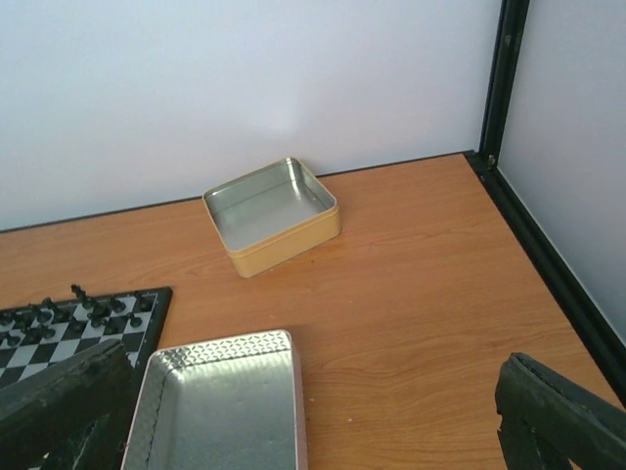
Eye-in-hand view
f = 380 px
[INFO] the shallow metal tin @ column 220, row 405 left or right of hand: Left.
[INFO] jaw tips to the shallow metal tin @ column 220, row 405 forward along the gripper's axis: 225 mm.
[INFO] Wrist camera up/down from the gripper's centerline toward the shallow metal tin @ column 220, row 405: Down.
